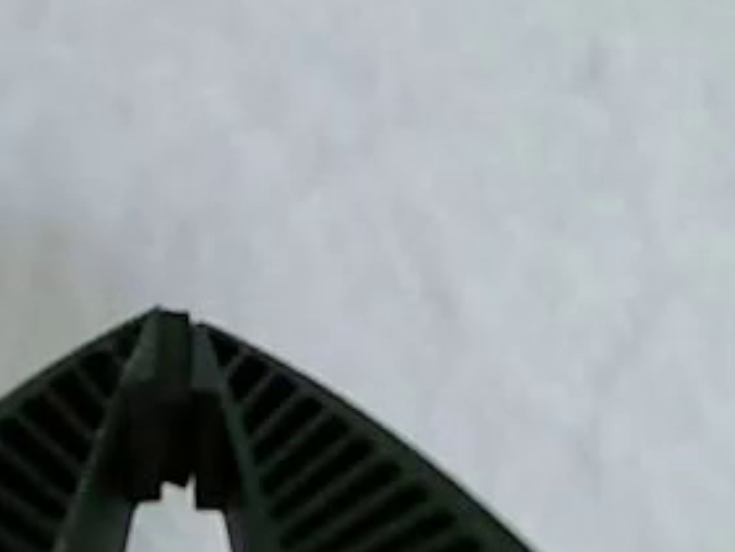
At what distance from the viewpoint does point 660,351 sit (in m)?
0.163

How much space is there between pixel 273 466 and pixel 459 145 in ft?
0.245

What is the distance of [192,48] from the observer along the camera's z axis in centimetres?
16.8

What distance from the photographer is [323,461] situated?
0.105 meters

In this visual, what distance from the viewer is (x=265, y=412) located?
4.56 inches

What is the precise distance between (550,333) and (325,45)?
0.051m

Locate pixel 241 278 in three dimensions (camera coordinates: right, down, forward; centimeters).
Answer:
(-1.7, 0.0, 16.2)

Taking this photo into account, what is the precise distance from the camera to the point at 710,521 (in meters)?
0.159

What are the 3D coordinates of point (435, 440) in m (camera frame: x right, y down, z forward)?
(0.009, 0.022, 0.160)

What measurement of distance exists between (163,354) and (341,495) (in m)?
0.032

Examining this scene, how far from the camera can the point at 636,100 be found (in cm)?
16.9

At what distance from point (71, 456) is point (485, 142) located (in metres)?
0.082

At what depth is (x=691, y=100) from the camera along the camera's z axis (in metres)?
0.170

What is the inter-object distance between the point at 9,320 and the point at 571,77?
0.086 m

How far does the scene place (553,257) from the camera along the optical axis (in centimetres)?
16.5

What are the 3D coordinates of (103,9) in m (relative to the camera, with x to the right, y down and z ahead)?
(-0.039, -0.039, 0.169)

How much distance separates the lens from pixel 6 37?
16.7 centimetres

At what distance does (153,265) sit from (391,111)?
0.040 m
